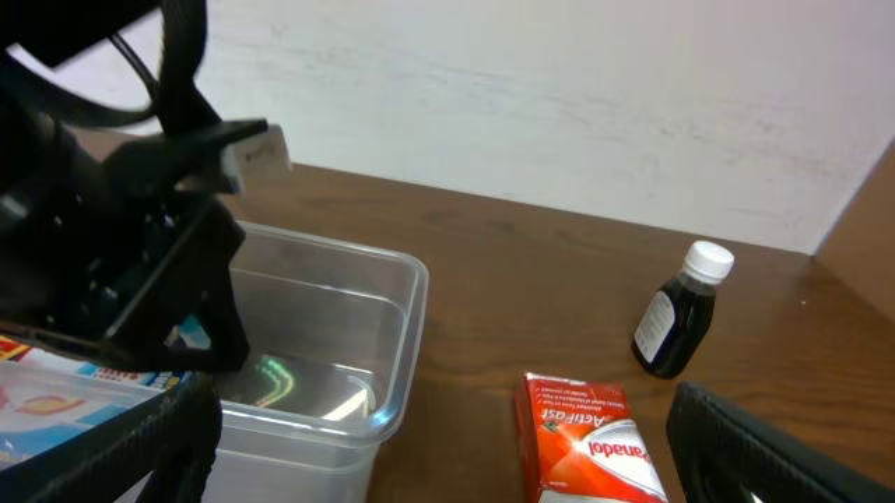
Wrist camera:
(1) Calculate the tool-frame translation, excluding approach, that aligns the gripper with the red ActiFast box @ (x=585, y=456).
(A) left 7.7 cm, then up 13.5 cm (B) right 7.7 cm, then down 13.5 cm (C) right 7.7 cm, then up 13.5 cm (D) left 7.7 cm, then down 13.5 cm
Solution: (B)
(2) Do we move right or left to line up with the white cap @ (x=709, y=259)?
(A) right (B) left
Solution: (A)
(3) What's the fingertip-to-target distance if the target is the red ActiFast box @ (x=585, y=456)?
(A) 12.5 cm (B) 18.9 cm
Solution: (B)
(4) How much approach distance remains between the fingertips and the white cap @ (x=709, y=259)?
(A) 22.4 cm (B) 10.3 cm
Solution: (A)
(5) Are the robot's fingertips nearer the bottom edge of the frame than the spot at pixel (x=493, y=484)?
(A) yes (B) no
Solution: (B)
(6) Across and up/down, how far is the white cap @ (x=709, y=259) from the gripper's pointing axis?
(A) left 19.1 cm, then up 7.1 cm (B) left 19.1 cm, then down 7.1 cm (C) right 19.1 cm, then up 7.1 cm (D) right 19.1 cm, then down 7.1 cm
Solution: (D)
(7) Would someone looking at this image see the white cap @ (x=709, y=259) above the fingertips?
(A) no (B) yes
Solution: (B)
